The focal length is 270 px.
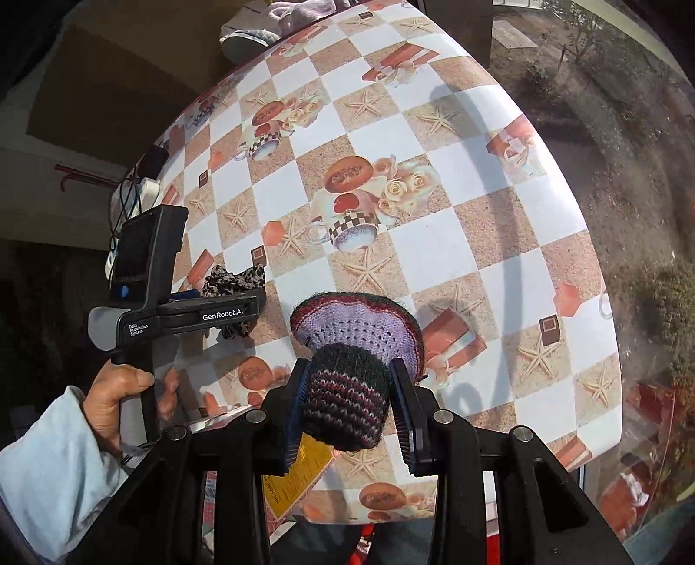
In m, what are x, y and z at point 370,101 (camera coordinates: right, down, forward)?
(0.023, -0.228, 0.252)

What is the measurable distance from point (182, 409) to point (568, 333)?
517 mm

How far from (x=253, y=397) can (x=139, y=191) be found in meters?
0.424

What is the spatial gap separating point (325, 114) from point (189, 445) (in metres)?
0.338

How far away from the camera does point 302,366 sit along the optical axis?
0.103 metres

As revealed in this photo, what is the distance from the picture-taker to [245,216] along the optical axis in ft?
0.987

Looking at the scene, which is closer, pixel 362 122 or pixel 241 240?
pixel 362 122

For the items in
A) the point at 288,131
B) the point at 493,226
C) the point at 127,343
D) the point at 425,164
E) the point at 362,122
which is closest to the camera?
the point at 127,343

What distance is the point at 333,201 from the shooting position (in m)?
0.264

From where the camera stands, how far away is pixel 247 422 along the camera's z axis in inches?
2.83

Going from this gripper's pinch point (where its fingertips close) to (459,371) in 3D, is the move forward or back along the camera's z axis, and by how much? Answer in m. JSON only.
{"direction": "forward", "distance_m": 0.093}

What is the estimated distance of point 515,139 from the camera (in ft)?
0.658

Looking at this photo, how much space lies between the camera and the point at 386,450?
0.240 meters

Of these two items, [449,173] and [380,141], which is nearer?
[449,173]

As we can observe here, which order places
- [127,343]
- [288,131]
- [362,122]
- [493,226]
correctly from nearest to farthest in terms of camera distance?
1. [127,343]
2. [493,226]
3. [362,122]
4. [288,131]

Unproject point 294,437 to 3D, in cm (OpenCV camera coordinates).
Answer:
(-1.8, 4.5, 7.7)

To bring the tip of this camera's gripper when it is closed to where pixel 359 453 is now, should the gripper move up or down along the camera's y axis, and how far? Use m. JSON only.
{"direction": "down", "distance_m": 0.129}

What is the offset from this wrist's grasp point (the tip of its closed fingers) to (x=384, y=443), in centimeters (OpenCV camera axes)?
(3.4, 11.3, 11.3)

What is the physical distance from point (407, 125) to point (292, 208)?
0.513ft

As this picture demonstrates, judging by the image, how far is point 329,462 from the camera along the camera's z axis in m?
0.229

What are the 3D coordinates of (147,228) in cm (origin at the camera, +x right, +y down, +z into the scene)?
(-15.5, -5.3, 15.8)

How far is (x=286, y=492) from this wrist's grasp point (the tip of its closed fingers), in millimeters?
126

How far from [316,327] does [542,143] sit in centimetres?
28.4

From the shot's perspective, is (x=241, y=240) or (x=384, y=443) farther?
(x=241, y=240)

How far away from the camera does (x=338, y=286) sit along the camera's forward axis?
26.1 centimetres

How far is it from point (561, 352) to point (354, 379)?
216 mm

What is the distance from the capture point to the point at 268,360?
0.286 metres
